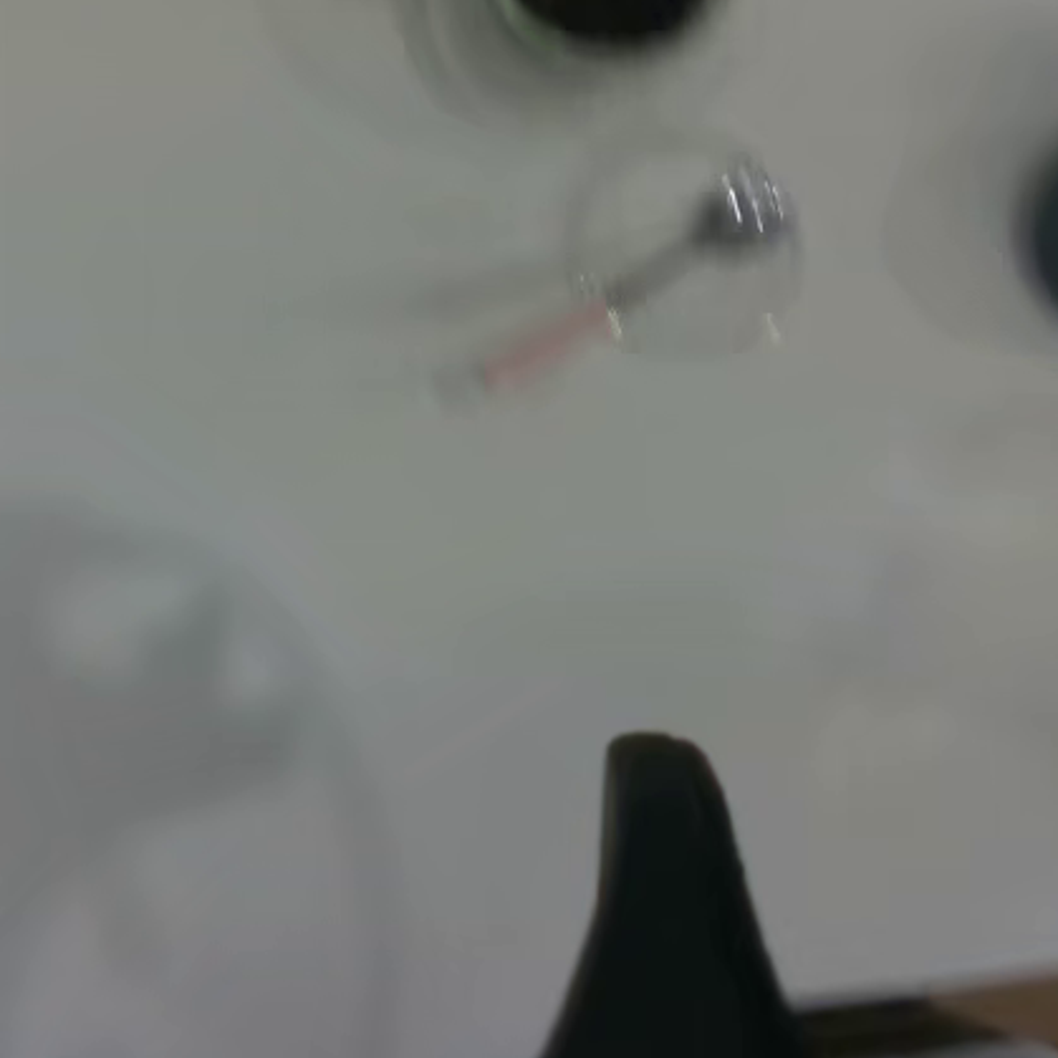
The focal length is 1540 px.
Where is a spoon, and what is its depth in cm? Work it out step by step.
Position in the image: (743, 215)
Edges: (515, 387), (779, 187)
Size in pixels = sqrt((779 - 515)^2 + (387 - 187)^2) = 331 px
Real size ≈ 12.6 cm
Distance = focal length * real size / size in pixels = 1540 * 12.6 / 331 = 58.6 cm
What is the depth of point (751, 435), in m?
0.57
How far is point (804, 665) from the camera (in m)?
0.57
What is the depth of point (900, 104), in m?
0.59
